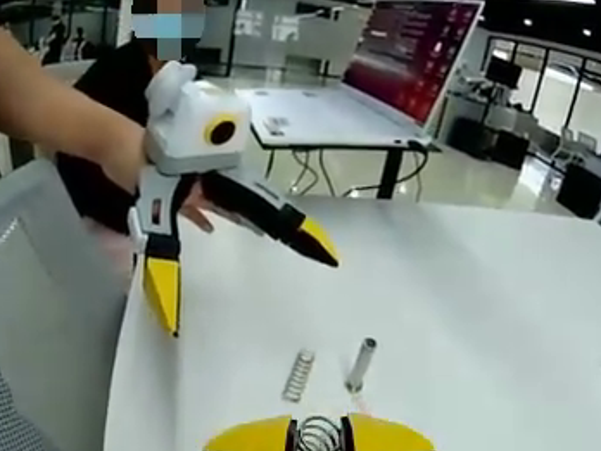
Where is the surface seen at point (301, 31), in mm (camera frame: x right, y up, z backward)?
(3, 3010, -5141)

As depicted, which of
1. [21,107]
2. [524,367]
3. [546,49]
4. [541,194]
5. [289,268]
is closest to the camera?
[21,107]

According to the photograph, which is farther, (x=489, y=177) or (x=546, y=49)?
(x=546, y=49)

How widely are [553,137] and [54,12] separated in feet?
26.105

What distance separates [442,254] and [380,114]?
263mm

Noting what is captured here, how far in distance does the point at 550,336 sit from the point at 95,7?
6.295 meters

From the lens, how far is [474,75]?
483.6 cm

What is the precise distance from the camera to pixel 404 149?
51.6 cm

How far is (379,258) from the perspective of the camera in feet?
1.637

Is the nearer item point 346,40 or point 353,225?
point 353,225

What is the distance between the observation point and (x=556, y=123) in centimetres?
474.6

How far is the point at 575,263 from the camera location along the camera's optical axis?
0.595 m

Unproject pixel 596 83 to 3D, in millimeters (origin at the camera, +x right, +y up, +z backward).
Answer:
(4518, 2344, -3984)

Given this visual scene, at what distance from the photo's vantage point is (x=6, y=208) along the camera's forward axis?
8.66 inches

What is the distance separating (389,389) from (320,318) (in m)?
0.108

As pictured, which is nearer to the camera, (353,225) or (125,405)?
(125,405)

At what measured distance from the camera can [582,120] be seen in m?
4.307

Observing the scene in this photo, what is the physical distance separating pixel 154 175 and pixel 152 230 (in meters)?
0.053

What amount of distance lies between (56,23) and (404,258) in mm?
6232

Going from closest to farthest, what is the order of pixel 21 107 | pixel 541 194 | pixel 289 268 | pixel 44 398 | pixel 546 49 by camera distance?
pixel 44 398
pixel 21 107
pixel 289 268
pixel 541 194
pixel 546 49

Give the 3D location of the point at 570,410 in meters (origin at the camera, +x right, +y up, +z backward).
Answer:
(0.293, -0.191, -0.278)

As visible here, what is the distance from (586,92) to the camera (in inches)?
164.77

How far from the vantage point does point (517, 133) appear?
4.715m
